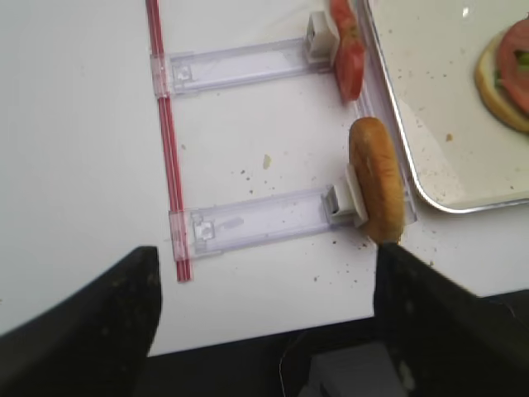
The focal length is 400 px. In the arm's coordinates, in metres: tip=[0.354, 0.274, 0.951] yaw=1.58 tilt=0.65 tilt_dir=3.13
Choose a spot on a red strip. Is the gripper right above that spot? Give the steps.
Red strip: pixel (184, 262)
Where the gripper would land: (260, 285)
Offset right in the image ≈ -0.058 m
Offset up in the image ≈ 0.018 m
Image right, in the arm's axes = (cos(yaw), sin(yaw)) = (cos(1.58), sin(1.58)) = (-0.009, 1.000)
Image up, in the arm's axes = (-sin(yaw), cos(yaw)) = (-1.000, -0.009)
Move = offset right × image right + offset up × image up = -0.058 × (-0.009, 1.000) + 0.018 × (-1.000, -0.009) = (-0.017, -0.058) m
Goal = tip + move = (0.354, 0.274) + (-0.017, -0.058) = (0.337, 0.216) m
Distance to move = √((-0.017)² + (-0.058)²) = 0.060 m
Lined up (within 0.02 m)? 0.060 ≥ 0.02, so no
